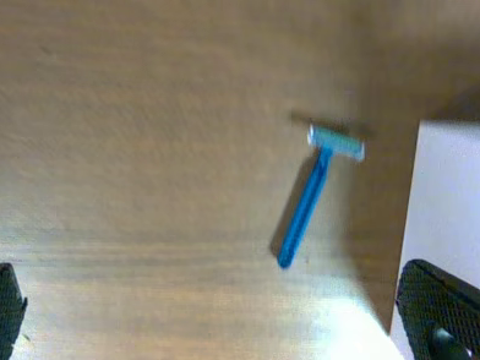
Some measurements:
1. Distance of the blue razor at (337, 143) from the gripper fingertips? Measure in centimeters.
22
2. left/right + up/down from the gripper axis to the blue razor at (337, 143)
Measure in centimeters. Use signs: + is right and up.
9, -6
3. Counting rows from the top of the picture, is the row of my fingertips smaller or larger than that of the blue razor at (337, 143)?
larger
